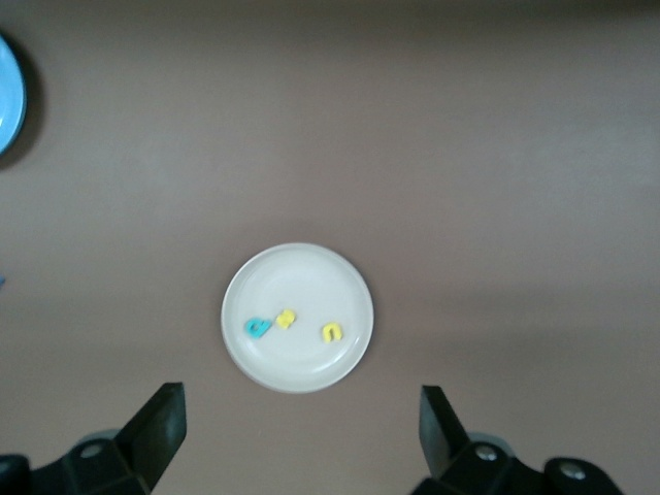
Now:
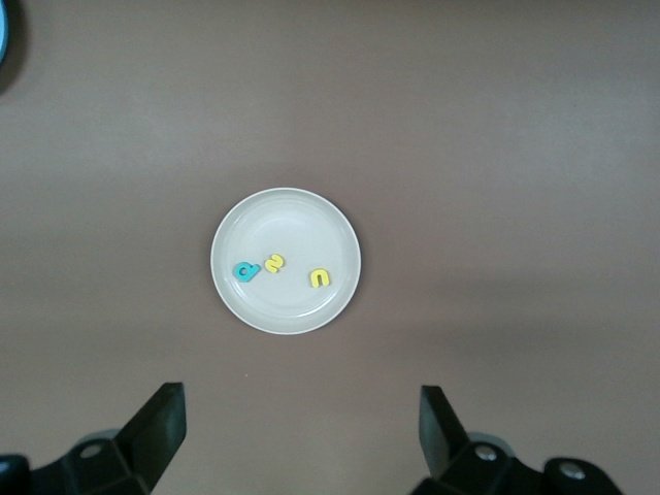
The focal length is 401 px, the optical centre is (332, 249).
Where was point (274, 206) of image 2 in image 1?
[284, 262]
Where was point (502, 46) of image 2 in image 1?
[505, 97]
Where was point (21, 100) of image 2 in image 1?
[36, 167]
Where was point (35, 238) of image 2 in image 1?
[47, 300]
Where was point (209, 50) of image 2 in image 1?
[217, 112]
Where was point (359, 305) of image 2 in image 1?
[373, 359]
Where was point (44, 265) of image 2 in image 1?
[56, 327]
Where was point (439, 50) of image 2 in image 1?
[442, 103]
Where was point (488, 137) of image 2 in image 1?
[496, 185]
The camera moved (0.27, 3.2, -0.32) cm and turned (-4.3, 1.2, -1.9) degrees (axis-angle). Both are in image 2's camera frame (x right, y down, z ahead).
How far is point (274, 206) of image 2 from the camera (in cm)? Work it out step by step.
In image 1: (284, 262)
Lens distortion: small
Without the rotation = (284, 262) rotated by (4.3, -1.2, 1.9) degrees = (276, 230)
Shift in y = 230 - 206 = 24 px
Pixels from centre = 230 - 249 = -19 px
Depth = (focal length · move down - pixels from centre · move ahead) / shift = (401 · 3.2 - (-19) · (-0.32)) / 24 = (1283.2 - 6.08) / 24 = 1277.12 / 24 = 53.2 cm
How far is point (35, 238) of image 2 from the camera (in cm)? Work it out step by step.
In image 1: (47, 300)
Lens distortion: small
Without the rotation = (47, 300) rotated by (4.3, -1.2, 1.9) degrees = (35, 261)
Shift in y = 261 - 238 = 23 px
Pixels from centre = 261 - 249 = 12 px
Depth = (focal length · move down - pixels from centre · move ahead) / shift = (401 · 3.2 - 12 · (-0.32)) / 23 = (1283.2 - (-3.84)) / 23 = 1287.04 / 23 = 56.0 cm
